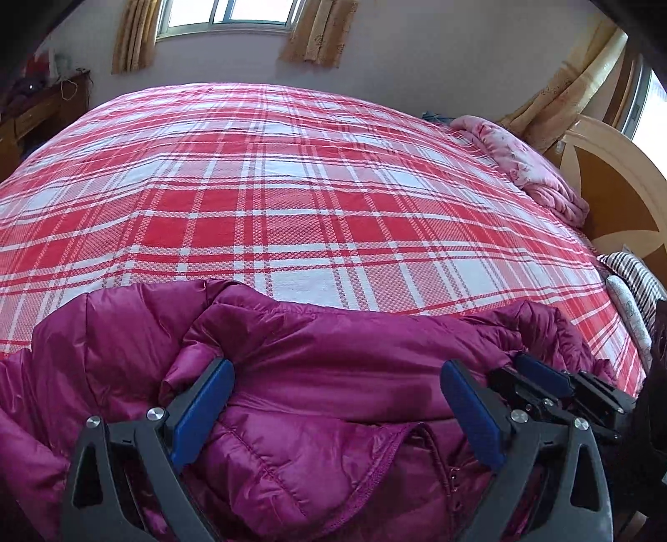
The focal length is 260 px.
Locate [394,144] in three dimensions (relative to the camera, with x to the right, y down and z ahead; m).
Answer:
(0.109, -0.269, 0.423)

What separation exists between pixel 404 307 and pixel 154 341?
0.150 m

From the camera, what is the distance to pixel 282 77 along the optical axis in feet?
3.973

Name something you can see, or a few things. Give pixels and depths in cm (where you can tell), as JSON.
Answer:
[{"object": "striped pillow", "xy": [633, 274]}, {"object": "magenta quilted puffer jacket", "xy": [316, 375], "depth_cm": 11.0}, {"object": "wooden headboard", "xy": [613, 187]}]

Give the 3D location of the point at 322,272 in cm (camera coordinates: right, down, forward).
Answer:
(-0.9, -0.9, 16.9)

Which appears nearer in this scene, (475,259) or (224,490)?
(224,490)

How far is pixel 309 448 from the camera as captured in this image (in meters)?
0.087

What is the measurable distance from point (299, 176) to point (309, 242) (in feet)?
0.327

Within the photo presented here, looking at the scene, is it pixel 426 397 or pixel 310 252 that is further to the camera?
pixel 310 252

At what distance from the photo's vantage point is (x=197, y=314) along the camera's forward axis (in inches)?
4.39

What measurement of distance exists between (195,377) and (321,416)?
0.190 feet

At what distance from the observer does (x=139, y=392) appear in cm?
8.6

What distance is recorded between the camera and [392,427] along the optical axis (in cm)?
10.2

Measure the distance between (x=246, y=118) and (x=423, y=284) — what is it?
0.392 meters

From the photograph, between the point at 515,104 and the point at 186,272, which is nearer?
the point at 186,272

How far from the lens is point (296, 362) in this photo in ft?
0.362

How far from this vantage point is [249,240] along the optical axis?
17.0cm

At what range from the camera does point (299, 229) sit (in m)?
0.190
